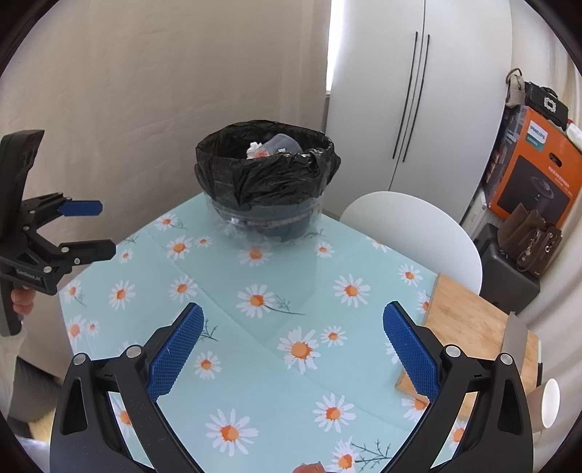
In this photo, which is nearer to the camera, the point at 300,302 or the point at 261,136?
the point at 300,302

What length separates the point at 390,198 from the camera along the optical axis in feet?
1.624

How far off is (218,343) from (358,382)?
202mm

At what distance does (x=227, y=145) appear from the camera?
432 millimetres

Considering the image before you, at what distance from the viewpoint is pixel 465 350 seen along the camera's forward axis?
251mm

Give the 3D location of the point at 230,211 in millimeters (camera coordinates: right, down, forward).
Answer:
(-94, -48, 341)

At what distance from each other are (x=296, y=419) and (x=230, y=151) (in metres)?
0.498

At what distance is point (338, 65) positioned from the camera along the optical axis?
98.3cm

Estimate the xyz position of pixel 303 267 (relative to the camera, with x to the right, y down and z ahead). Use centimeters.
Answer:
(2.4, 4.6, 39.7)

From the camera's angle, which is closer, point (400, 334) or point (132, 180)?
point (400, 334)

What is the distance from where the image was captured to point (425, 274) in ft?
1.284

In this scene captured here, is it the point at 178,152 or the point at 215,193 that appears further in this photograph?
the point at 178,152

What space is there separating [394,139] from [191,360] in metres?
1.311

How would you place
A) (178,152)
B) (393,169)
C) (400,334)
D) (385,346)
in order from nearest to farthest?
(400,334), (385,346), (178,152), (393,169)

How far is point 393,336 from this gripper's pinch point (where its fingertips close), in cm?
6.1

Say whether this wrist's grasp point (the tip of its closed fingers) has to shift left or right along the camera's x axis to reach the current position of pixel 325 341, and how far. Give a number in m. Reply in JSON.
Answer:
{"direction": "right", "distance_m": 0.050}

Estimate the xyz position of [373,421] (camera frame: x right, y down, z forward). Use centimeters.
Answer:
(10.8, 23.4, 20.7)

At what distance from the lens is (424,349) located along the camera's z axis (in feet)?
0.224

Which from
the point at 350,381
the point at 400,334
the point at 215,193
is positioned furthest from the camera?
the point at 215,193

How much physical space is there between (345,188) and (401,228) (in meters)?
1.043

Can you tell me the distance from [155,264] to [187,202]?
210 millimetres

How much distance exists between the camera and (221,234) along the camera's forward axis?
1.474 feet

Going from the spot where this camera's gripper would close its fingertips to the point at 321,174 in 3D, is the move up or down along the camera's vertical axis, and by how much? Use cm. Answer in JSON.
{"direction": "up", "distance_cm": 12.9}

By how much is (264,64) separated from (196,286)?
0.854 metres

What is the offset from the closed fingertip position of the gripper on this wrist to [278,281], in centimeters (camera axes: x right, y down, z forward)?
(-2.0, 2.9, 24.3)

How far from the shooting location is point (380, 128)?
3.550ft

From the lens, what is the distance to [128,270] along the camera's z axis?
362 mm
